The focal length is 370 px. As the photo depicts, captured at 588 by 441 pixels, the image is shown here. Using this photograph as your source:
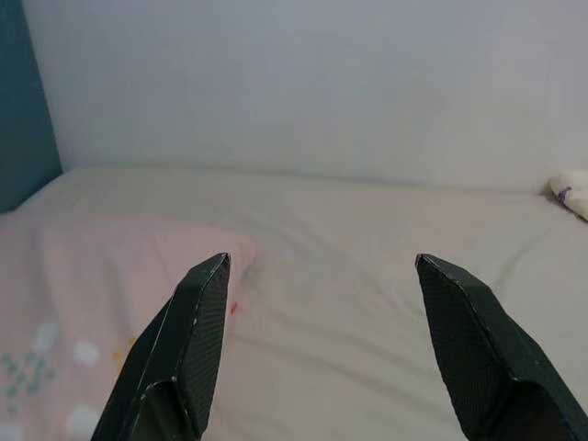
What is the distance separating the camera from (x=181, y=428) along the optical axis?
0.075m

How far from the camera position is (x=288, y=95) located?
2.744ft

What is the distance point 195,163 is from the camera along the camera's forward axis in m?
0.890

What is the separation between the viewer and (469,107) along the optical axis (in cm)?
88.3

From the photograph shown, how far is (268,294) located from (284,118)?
0.461 metres

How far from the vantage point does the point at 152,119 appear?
836 mm

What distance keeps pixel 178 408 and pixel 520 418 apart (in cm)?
6.4

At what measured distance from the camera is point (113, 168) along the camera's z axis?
0.842m

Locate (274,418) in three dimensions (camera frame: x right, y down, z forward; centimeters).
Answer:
(-2.0, 21.0, 38.5)

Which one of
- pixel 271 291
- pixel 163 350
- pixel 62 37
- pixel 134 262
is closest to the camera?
pixel 163 350

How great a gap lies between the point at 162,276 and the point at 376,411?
0.900ft

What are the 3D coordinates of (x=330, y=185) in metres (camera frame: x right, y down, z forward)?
(0.089, -0.074, 0.898)

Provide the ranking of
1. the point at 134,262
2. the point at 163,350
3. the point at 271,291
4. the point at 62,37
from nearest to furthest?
the point at 163,350, the point at 134,262, the point at 271,291, the point at 62,37

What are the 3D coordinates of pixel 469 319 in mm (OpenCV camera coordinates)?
(38, 22, 80)

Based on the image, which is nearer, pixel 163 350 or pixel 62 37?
pixel 163 350

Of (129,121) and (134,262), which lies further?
(129,121)

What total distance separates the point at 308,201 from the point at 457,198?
39.2cm

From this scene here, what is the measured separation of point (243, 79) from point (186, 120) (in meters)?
0.159

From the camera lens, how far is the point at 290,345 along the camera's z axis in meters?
0.468

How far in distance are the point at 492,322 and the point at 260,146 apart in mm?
839

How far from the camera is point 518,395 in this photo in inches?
2.65

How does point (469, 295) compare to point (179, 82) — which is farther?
point (179, 82)

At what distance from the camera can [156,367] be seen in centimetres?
6.9
